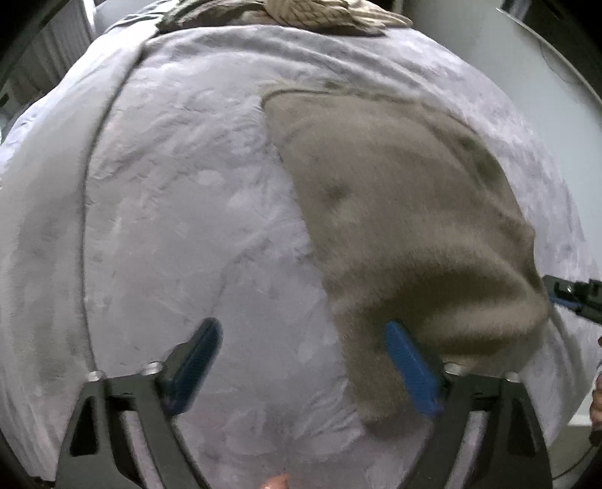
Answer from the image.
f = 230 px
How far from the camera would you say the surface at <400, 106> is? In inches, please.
approx. 8.3 in
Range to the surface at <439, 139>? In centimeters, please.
approx. 20.0 cm
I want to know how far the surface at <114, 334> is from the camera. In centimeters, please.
approx. 14.8 cm
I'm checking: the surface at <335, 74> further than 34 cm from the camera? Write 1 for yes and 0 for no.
0
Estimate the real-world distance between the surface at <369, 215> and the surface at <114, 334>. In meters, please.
approx. 0.236 m
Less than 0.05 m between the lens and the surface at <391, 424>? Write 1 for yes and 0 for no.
0
